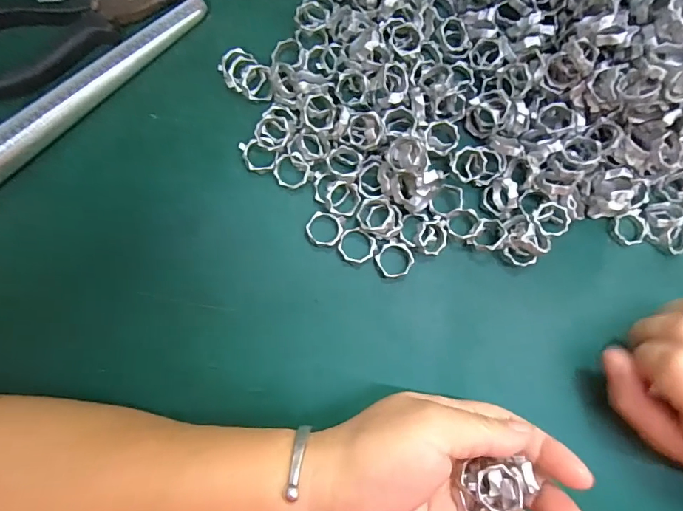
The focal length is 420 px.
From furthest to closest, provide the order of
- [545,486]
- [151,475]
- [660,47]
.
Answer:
[660,47]
[545,486]
[151,475]

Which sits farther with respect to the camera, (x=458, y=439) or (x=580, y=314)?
(x=580, y=314)

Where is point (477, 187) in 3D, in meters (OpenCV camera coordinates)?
(0.084, -0.042, 0.259)

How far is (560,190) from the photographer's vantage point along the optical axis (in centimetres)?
24.7

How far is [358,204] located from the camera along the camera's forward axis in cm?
24.7

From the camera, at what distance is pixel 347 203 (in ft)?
0.833

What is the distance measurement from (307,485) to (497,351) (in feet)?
0.451

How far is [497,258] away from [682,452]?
13.4cm

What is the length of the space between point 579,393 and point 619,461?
4.6 cm

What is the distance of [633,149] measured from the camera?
0.809 ft

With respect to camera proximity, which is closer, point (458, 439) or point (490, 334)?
point (458, 439)

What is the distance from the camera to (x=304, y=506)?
171mm

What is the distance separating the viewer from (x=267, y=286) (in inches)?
9.74

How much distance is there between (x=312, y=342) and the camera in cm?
24.6

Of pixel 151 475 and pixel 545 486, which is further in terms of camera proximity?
pixel 545 486

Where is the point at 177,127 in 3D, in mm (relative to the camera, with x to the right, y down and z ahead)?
(-99, -77, 251)

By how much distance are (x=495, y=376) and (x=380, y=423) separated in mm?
99

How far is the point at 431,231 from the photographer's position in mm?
250

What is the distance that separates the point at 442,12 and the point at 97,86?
0.720 feet

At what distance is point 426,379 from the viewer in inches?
9.64

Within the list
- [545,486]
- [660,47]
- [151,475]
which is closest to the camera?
[151,475]

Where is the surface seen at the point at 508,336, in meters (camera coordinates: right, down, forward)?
(0.101, 0.049, 0.253)

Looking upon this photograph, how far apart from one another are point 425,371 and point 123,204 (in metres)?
0.208
